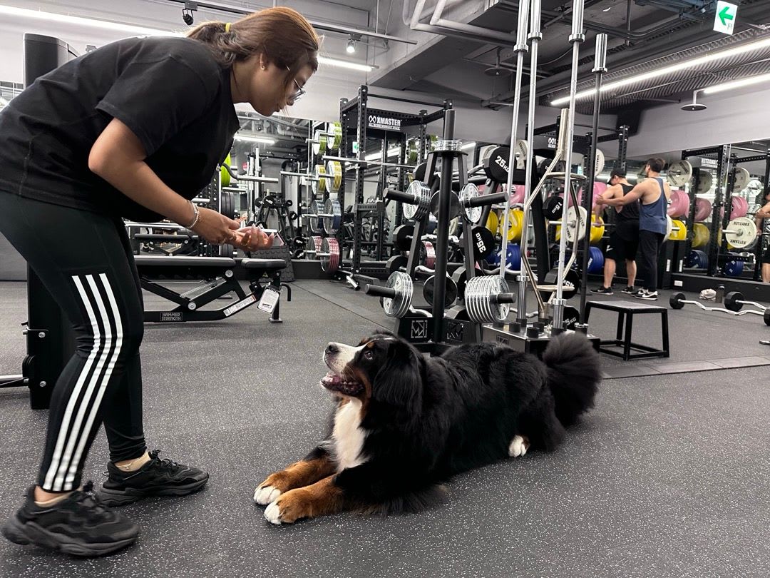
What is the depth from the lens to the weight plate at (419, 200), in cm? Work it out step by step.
Edge pixels: (422, 181), (412, 220)
Actual size across the line of sight: about 24.3 cm
Size in pixels = sqrt((422 - 412)^2 + (220 - 181)^2) = 40 px
Focal length: about 490 px
Depth = focal length * actual size / size in pixels = 490 * 24.3 / 40 = 297.7 cm
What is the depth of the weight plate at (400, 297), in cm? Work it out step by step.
Edge pixels: (402, 272), (394, 317)
Actual size across the line of sight: about 27.7 cm
Size in pixels = sqrt((402 - 394)^2 + (317 - 272)^2) = 46 px
Depth = focal length * actual size / size in pixels = 490 * 27.7 / 46 = 295.1 cm
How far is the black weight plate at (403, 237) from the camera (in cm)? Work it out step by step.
Edge pixels: (404, 224), (404, 251)
Actual size across the line of sight: about 21.1 cm
Size in pixels = 251 - 224 = 27 px
Depth = focal length * actual size / size in pixels = 490 * 21.1 / 27 = 382.9 cm
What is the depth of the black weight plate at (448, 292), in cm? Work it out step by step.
Edge pixels: (422, 291), (457, 291)
Actual size across the line of sight: about 23.7 cm
Size in pixels = 457 - 422 = 35 px
Depth = focal length * actual size / size in pixels = 490 * 23.7 / 35 = 331.8 cm
